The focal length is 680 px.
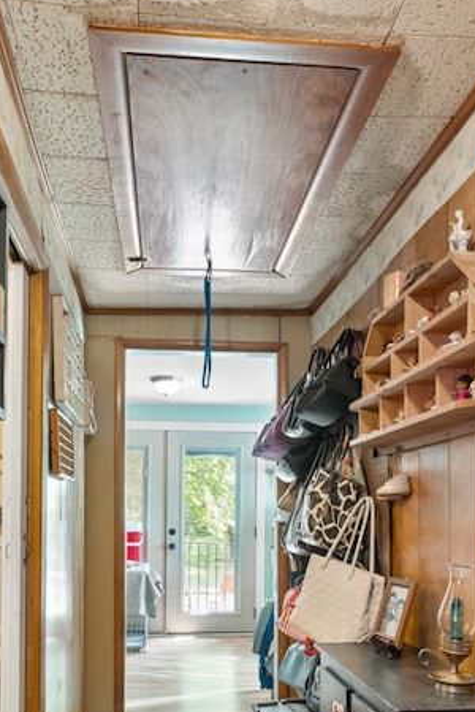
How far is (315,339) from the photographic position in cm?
401

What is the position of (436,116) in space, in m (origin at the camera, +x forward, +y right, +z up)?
(2.26, 0.59, 0.69)

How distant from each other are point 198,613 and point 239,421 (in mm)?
1987

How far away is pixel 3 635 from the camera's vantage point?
2083 millimetres

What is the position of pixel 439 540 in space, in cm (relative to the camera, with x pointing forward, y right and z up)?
(219, 67, -61)

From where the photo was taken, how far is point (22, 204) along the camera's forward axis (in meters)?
2.17

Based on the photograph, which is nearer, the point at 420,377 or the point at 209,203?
the point at 420,377

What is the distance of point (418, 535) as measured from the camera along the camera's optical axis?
2.37 m

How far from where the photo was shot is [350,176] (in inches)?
102

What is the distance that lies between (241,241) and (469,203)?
109 centimetres

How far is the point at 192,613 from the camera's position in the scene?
255 inches

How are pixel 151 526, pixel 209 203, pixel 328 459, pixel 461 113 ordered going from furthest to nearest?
pixel 151 526
pixel 328 459
pixel 209 203
pixel 461 113

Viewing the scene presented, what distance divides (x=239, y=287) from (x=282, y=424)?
79cm

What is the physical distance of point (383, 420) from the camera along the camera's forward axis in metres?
2.49

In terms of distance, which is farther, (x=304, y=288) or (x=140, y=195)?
(x=304, y=288)

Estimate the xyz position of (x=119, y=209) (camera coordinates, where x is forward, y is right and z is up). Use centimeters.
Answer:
(271, -45, 52)

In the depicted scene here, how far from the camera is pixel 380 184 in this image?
265 cm

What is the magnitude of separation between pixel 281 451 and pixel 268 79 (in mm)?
1957

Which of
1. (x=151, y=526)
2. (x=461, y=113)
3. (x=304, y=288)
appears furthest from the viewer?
(x=151, y=526)

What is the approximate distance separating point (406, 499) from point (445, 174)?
1111mm

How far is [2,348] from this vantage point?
1.28 m

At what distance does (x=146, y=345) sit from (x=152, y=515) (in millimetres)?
3094

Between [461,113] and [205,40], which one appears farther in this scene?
[461,113]
